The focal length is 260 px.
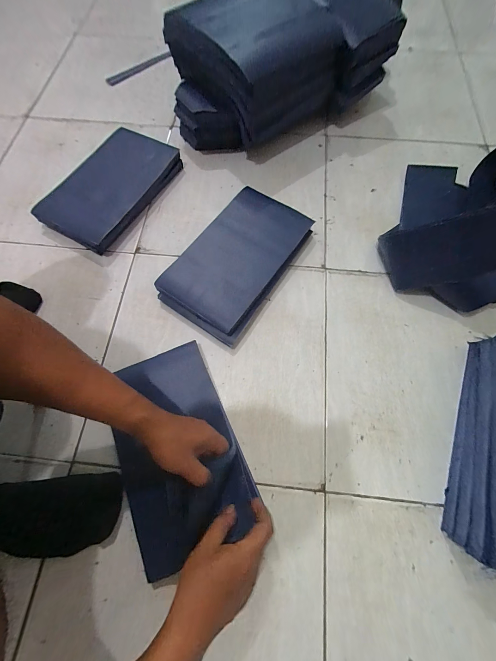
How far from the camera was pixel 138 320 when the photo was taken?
506 mm

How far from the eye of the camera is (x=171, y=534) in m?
0.37

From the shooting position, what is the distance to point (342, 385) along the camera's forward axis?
1.511ft

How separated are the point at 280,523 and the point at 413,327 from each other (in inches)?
16.00

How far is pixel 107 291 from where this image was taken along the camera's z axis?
1.728ft

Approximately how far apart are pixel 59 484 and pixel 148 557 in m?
0.17

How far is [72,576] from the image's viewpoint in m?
0.37

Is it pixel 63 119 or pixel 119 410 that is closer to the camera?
pixel 119 410

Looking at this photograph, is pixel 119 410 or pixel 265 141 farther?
pixel 265 141

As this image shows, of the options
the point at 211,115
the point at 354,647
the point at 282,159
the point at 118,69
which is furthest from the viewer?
the point at 118,69

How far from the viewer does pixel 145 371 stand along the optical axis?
1.475ft

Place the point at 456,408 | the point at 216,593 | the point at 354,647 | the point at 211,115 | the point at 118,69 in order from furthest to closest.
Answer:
the point at 118,69, the point at 211,115, the point at 456,408, the point at 354,647, the point at 216,593

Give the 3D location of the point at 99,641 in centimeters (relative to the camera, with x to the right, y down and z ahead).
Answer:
(-19.6, 41.1, 34.8)

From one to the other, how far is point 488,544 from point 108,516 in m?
0.51

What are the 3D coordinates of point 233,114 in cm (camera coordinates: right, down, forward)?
(-2.8, -43.6, 53.1)

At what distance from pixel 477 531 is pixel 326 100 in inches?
33.34

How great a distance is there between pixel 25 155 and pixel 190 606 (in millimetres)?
942

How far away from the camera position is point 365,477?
411 millimetres

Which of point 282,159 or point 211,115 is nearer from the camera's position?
point 211,115

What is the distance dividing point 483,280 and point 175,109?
0.73 m

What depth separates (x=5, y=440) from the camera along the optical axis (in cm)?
43.5

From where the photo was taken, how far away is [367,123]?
68.2 centimetres

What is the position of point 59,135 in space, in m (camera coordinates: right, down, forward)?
(-0.469, -0.483, 0.654)
